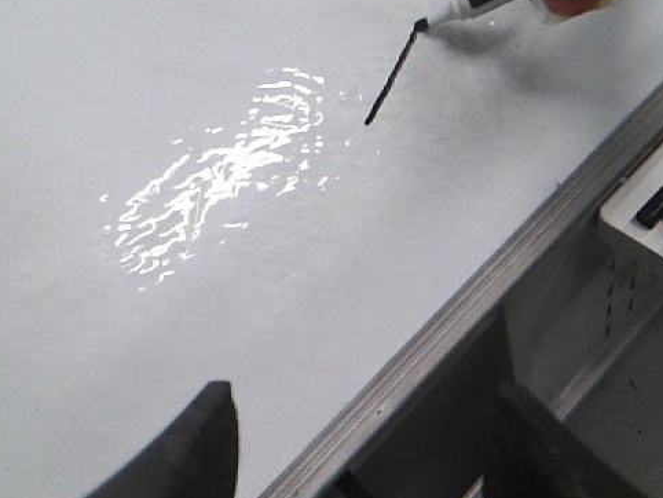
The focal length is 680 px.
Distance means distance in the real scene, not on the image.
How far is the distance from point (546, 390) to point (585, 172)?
1.158 feet

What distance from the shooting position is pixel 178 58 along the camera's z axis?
272 millimetres

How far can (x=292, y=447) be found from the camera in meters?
0.298

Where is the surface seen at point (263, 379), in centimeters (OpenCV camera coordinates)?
(-2.9, 5.5, 29.2)

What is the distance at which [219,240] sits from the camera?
0.929 ft

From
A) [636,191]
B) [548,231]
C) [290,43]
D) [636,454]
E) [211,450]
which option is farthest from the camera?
[636,454]

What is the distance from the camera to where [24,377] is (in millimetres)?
253

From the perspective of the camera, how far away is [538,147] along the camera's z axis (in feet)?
1.120

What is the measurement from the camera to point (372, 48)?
0.308 meters

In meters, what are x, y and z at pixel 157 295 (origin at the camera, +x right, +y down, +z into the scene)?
(-0.069, 0.018, 0.272)

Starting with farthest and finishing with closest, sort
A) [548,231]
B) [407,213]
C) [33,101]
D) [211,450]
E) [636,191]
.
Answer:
[636,191]
[548,231]
[407,213]
[33,101]
[211,450]

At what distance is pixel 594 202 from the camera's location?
356mm

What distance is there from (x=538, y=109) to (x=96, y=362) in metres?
0.237

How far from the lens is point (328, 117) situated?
11.91 inches

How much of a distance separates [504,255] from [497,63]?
0.095m

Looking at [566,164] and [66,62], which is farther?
[566,164]

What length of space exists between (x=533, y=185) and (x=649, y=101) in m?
0.087

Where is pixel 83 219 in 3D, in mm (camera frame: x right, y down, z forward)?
(-93, -11, 261)

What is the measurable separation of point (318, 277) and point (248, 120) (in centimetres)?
7.5

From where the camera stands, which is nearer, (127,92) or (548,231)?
(127,92)

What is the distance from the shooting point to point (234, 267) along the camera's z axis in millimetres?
287

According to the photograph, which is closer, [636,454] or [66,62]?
[66,62]

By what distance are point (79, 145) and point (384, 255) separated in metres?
0.138
